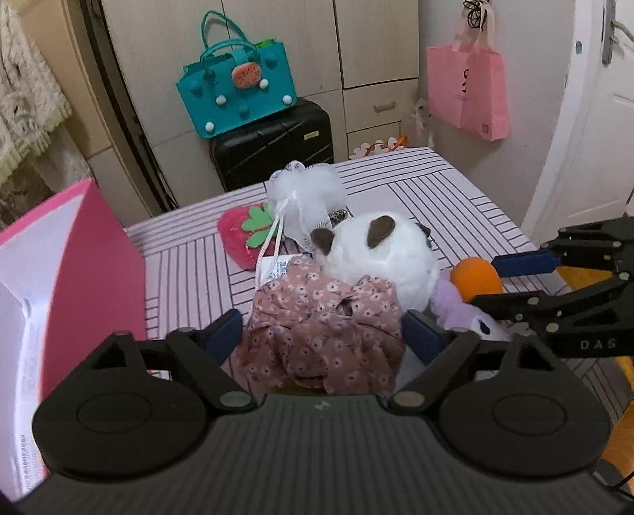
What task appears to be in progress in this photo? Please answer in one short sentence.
The gripper appears to be picking up or placing a piece of patterned fabric among small soft items on a table.

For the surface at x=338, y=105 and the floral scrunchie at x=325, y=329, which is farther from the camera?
the surface at x=338, y=105

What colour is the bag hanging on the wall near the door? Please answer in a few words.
Light pink.

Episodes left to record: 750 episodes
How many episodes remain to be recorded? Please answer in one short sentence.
There are 750 episodes left to record.

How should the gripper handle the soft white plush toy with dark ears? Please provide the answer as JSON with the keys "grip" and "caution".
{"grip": "Close the jaws gently around the body of the toy.", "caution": "Avoid pulling on the ears or squeezing harder than is needed to lift it."}

